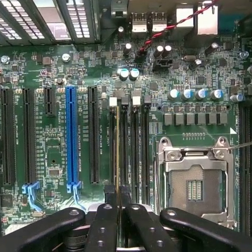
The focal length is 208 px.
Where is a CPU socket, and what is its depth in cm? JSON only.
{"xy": [194, 183], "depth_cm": 19.8}
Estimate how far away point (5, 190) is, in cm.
20.2
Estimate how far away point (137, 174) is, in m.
0.197
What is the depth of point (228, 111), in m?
0.199
